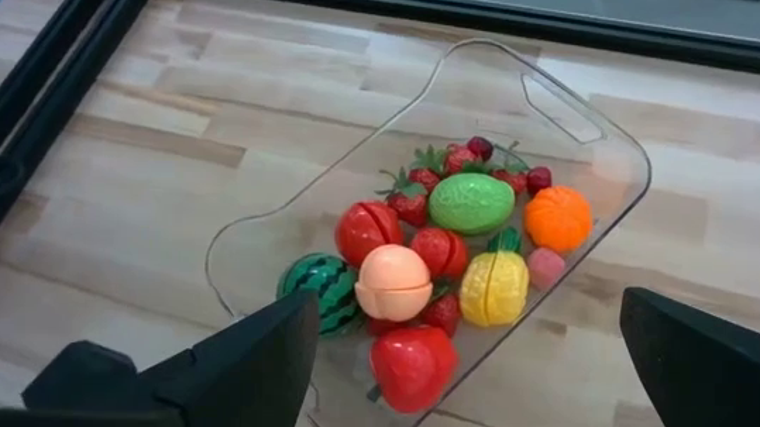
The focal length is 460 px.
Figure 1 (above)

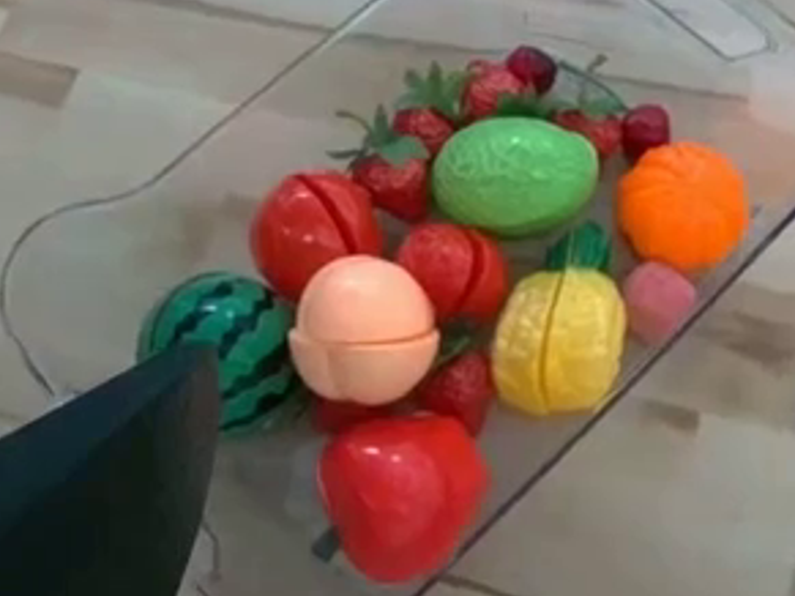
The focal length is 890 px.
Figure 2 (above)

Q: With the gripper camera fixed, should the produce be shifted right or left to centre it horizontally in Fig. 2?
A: left
